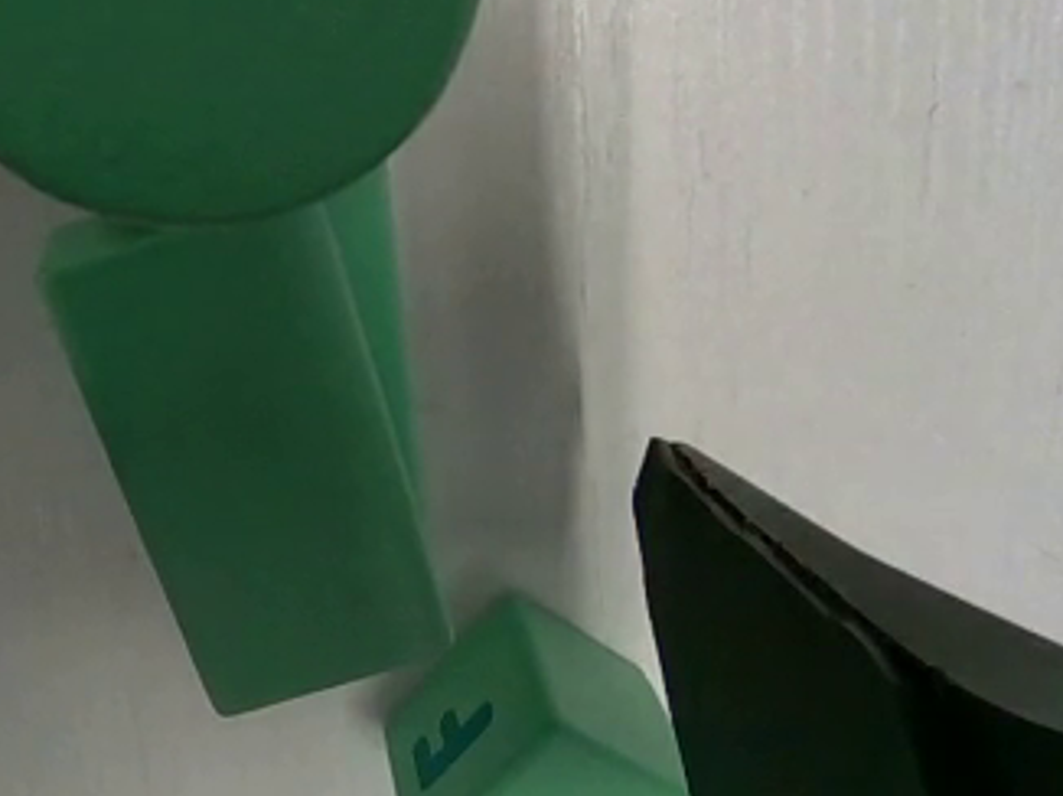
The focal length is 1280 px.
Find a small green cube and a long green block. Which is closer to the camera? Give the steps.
Small green cube: at (539, 771), depth ≈ 15.9 cm
Long green block: at (252, 455), depth ≈ 13.7 cm
Depths: 13.7 < 15.9
Closer: long green block
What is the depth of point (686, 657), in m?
0.13
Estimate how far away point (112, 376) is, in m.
0.13
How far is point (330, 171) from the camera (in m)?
0.07
